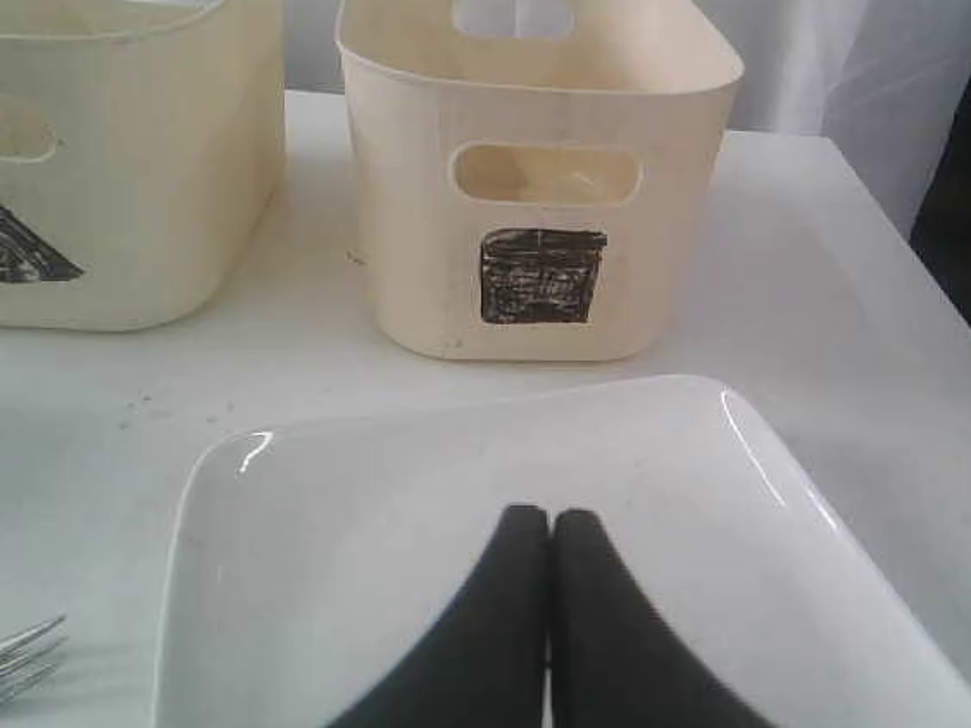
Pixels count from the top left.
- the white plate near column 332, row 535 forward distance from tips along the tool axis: 186 mm
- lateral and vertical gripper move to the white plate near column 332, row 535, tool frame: left by 83 mm, down by 119 mm
